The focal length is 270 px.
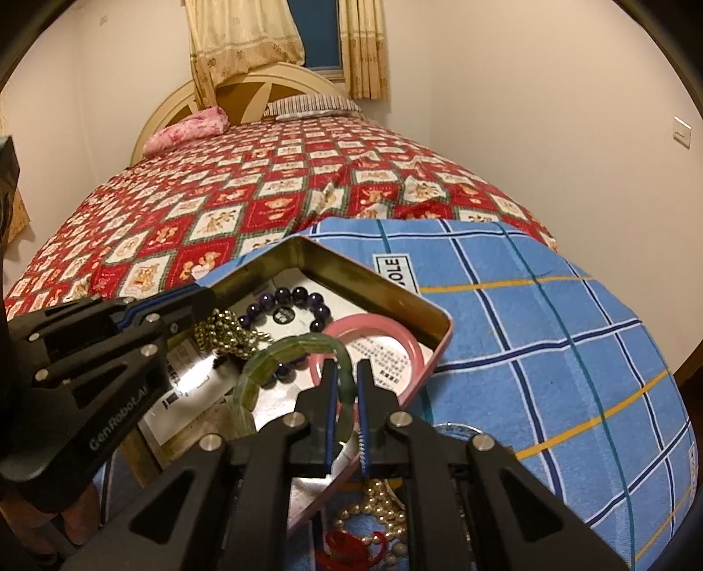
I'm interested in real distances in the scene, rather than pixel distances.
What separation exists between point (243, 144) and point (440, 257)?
40.00 inches

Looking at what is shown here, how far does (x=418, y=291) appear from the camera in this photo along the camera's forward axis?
237mm

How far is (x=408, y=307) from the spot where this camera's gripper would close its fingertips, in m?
0.076

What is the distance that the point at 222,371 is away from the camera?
0.179 meters

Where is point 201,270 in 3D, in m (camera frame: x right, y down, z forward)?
(-0.180, -0.038, 0.310)

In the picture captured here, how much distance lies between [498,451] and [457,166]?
0.761 m

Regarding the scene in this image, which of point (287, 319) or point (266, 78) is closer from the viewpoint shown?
point (287, 319)

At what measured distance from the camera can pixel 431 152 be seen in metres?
0.760

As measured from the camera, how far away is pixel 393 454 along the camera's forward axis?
0.066 metres

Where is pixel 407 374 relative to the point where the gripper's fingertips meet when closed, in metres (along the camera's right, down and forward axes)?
(0.044, 0.015, 0.052)

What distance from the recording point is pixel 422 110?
182.6 cm

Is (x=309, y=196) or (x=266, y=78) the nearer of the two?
(x=309, y=196)

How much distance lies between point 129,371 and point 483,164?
1926 mm

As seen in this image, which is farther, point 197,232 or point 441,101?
point 441,101

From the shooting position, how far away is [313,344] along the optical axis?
0.127 meters

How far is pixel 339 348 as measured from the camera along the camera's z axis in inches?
4.91

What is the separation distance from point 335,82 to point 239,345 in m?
2.238

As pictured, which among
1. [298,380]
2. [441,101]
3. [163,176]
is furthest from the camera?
[441,101]

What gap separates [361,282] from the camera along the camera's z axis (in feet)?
0.667

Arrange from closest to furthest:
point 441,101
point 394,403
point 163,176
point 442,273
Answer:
point 394,403 < point 442,273 < point 163,176 < point 441,101

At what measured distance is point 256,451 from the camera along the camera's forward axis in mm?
61

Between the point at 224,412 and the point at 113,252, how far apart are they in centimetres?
42.7

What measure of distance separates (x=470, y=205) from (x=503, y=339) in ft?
0.914

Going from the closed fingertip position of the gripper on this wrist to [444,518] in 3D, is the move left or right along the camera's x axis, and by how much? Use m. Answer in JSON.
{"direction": "right", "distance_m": 0.020}

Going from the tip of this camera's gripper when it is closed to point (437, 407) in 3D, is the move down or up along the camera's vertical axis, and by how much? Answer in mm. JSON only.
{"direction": "down", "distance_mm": 36}

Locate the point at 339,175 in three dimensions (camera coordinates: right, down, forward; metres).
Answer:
(-0.006, -0.218, 0.438)

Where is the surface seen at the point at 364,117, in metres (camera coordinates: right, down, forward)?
(0.175, -1.481, 1.809)
